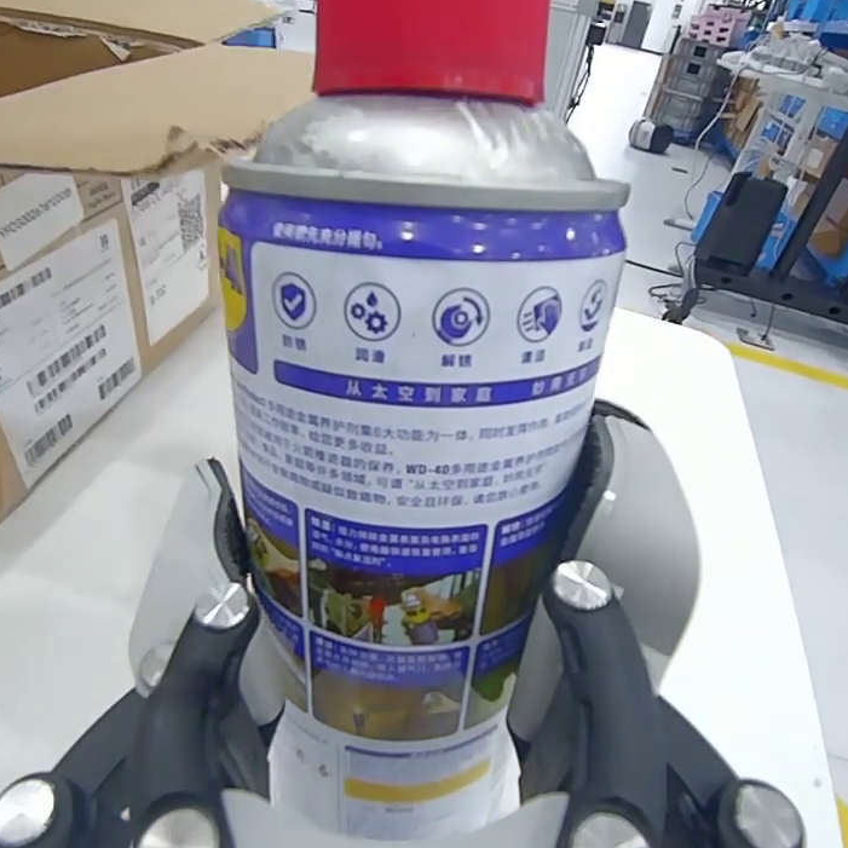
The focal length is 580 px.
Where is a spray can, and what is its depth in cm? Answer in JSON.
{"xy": [421, 240], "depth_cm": 6.5}
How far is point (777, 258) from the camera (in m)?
1.93
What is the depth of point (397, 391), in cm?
7.3
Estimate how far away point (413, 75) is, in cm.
6.9
